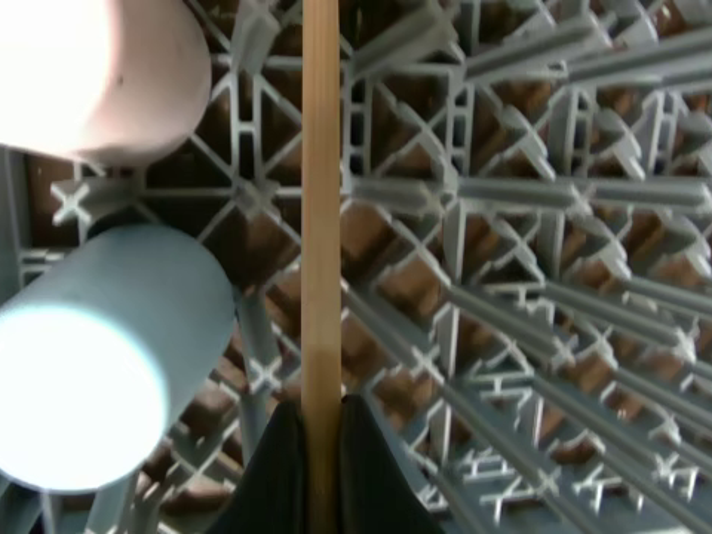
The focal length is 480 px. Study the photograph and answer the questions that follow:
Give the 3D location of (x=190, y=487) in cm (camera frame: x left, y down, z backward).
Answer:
(8.7, 11.6, -24.6)

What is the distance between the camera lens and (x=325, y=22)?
88 mm

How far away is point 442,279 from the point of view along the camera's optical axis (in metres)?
0.247

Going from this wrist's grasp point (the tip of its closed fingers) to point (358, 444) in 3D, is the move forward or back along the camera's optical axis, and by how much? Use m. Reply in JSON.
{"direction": "back", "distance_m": 0.021}

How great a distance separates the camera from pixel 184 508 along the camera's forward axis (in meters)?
0.247

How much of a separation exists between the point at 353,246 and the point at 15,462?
0.163 metres

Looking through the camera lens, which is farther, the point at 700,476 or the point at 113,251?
the point at 700,476

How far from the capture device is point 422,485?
0.884 ft

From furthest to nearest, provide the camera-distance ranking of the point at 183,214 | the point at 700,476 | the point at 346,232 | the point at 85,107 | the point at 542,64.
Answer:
1. the point at 700,476
2. the point at 346,232
3. the point at 183,214
4. the point at 542,64
5. the point at 85,107

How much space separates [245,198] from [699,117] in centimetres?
23.6

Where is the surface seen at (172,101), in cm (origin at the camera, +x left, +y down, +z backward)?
(6.0, -5.4, -15.1)

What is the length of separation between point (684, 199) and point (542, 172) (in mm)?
69

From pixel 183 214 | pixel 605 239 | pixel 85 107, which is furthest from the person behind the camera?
pixel 605 239

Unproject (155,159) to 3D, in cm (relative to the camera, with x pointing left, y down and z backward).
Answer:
(8.1, -4.3, -18.6)

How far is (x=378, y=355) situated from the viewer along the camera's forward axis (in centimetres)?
25.8

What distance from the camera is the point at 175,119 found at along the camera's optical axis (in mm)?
161

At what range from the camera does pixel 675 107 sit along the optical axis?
260 millimetres

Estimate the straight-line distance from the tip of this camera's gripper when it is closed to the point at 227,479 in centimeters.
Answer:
17.3

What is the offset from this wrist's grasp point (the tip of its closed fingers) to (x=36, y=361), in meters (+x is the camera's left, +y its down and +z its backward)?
(0.072, -0.010, -0.021)

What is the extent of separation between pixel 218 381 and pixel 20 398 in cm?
11.6

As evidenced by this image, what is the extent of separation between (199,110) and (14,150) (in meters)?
0.080

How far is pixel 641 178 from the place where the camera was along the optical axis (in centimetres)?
26.2

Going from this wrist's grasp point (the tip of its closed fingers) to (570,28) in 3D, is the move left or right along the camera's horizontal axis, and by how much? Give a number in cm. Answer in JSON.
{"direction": "right", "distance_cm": 7.8}

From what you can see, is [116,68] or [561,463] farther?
[561,463]

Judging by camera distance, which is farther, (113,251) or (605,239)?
(605,239)

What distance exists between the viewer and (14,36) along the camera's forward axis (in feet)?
0.329

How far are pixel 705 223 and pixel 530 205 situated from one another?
153mm
